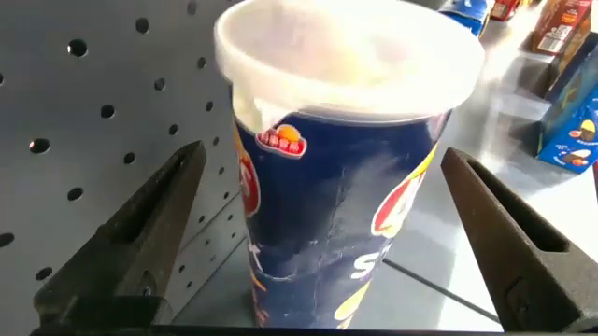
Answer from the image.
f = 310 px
farther from viewpoint the spot at pixel (20, 18) vs the spot at pixel (26, 204): spot at pixel (26, 204)
the spot at pixel (107, 272) depth (from camera) (metres): 0.069
the spot at pixel (133, 35) vs the spot at pixel (575, 147) farther: spot at pixel (575, 147)
the spot at pixel (573, 127) or the spot at pixel (238, 229) nearer camera: spot at pixel (238, 229)
the spot at pixel (26, 204) → the spot at pixel (573, 127) length (metres): 0.453
